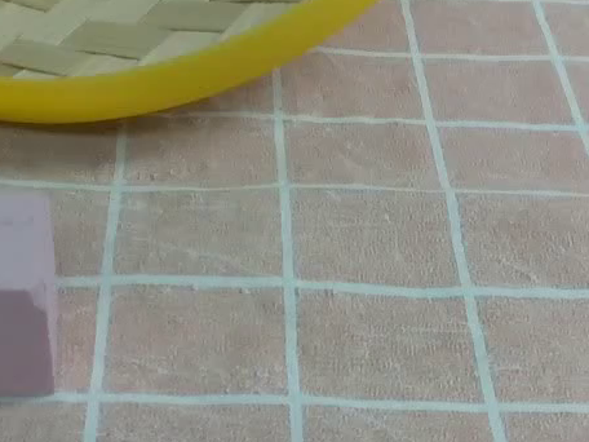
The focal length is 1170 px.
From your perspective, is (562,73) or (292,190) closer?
(292,190)

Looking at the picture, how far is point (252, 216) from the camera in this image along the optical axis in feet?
1.089

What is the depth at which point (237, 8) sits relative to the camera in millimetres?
373

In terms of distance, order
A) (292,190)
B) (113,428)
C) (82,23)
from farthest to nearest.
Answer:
(82,23), (292,190), (113,428)

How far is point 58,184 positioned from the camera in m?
0.339

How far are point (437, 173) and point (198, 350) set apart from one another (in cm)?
10.2

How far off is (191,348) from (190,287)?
0.022m

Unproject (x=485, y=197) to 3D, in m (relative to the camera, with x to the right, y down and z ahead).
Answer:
(0.055, -0.007, 0.346)

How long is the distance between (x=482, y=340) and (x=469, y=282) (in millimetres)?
22

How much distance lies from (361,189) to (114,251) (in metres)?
0.076

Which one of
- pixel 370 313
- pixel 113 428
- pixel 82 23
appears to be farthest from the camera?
pixel 82 23

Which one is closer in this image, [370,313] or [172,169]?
[370,313]

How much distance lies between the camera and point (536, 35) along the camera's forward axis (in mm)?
420

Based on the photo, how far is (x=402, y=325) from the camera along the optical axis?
0.992ft

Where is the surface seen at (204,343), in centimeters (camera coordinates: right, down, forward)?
(-2.3, 3.1, 29.2)

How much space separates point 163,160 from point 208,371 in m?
0.087

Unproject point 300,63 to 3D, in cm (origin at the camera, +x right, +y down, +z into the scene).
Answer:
(0.2, -5.2, 39.6)

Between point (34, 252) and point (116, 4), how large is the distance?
0.151 metres

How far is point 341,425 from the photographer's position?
275 millimetres

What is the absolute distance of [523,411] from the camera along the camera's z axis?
28.2 cm

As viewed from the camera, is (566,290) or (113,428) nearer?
(113,428)

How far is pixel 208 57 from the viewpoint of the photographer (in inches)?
13.16

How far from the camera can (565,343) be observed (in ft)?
0.988
